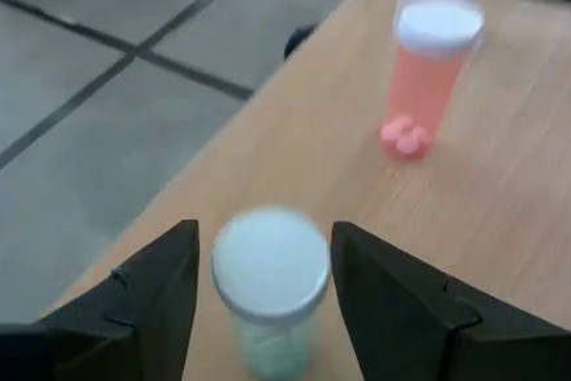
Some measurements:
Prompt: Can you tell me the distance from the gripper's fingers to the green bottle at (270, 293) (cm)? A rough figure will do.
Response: 2 centimetres

